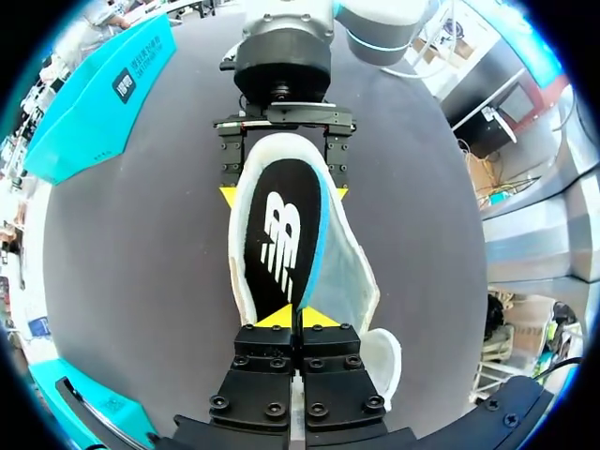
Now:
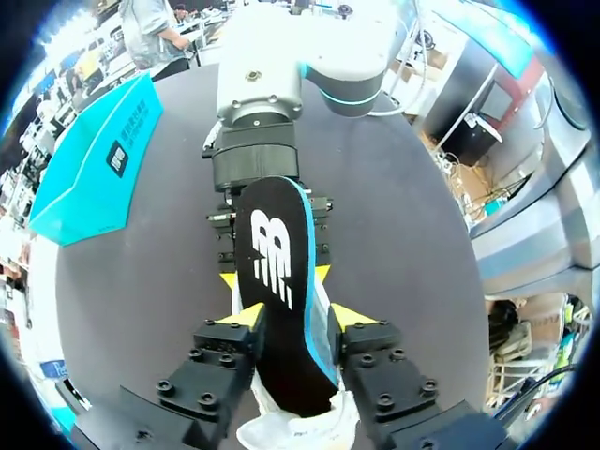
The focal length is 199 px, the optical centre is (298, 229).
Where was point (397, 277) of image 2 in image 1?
[410, 230]
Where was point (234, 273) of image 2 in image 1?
[236, 188]
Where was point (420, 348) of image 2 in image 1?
[425, 313]
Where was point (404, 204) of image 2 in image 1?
[421, 161]
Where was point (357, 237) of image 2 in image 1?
[374, 180]
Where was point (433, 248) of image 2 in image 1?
[446, 211]
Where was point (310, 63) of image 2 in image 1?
[343, 3]
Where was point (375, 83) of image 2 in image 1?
[405, 35]
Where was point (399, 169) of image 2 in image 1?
[419, 128]
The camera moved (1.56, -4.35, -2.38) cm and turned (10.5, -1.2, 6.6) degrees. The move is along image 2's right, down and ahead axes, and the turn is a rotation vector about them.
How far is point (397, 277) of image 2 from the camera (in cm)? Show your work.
In image 1: (410, 230)
Lens distortion: too large to triangulate
Depth ≈ 25.8 cm
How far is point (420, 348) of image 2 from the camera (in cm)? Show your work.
In image 1: (425, 313)
Lens distortion: too large to triangulate
Depth ≈ 21.7 cm
